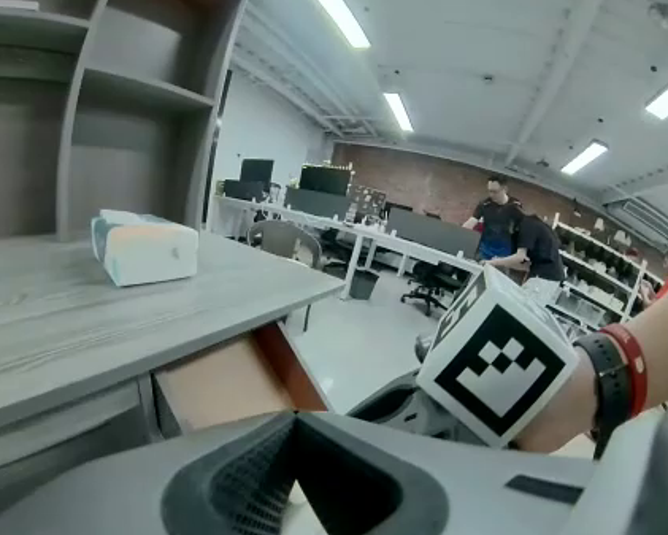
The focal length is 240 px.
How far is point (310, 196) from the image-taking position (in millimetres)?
2566

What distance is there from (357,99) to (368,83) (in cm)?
56.6

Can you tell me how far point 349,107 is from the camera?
3.865 meters

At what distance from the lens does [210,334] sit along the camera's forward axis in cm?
14.7

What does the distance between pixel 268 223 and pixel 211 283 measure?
1532mm

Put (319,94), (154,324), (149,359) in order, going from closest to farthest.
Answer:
(149,359) < (154,324) < (319,94)

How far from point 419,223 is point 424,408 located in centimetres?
215.5

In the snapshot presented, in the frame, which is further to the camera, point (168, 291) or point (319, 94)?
point (319, 94)

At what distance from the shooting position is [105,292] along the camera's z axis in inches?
5.74

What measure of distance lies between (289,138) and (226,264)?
15.264 ft

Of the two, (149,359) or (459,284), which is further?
(459,284)

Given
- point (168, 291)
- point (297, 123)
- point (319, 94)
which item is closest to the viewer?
point (168, 291)

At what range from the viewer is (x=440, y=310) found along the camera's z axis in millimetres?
3159

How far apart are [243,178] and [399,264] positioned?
3.367m

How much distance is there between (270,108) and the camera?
3.614 metres

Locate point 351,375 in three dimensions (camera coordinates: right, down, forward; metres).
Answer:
(0.123, 0.662, 1.397)

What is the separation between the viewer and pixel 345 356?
1.574 m

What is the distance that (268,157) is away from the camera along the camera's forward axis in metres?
3.961

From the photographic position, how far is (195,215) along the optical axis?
17.15 inches

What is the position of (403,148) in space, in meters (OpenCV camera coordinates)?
(1.491, -2.472, 4.811)

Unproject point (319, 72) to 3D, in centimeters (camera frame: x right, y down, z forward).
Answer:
(-9.5, -270.1, 287.1)

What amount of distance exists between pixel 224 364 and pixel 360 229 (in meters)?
2.168

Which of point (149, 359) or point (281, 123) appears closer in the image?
point (149, 359)
